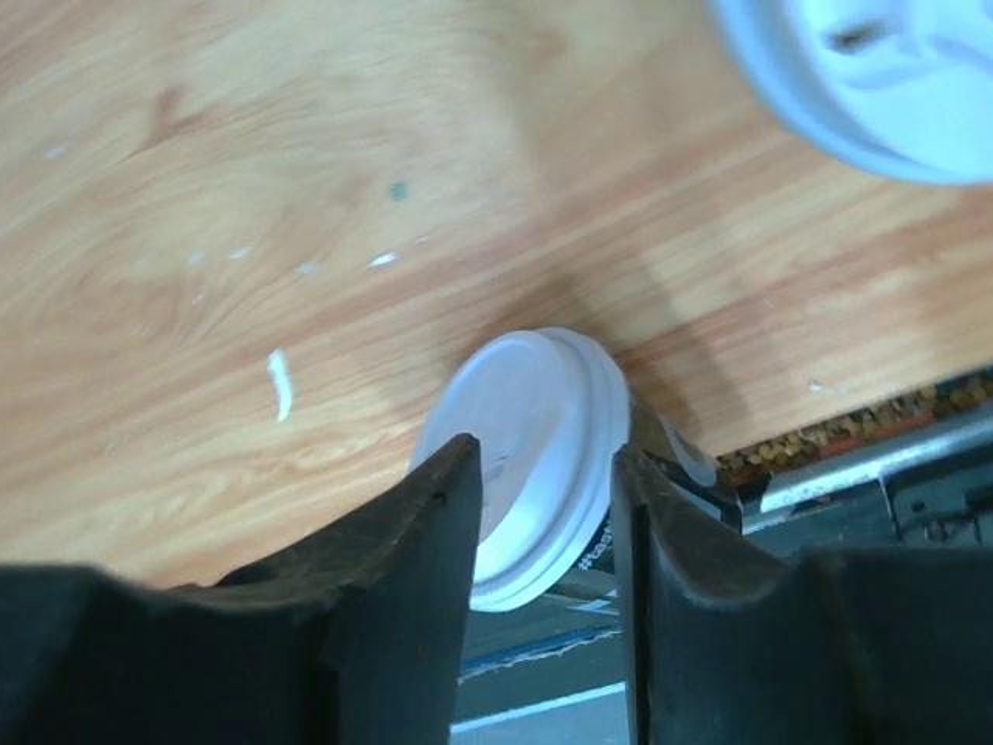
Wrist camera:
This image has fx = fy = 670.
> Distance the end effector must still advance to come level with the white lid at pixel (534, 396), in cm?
Counting only the direction the gripper points, the white lid at pixel (534, 396) is ahead of the jaw tips by 3.3 centimeters.
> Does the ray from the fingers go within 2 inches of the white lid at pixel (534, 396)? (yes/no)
Yes.
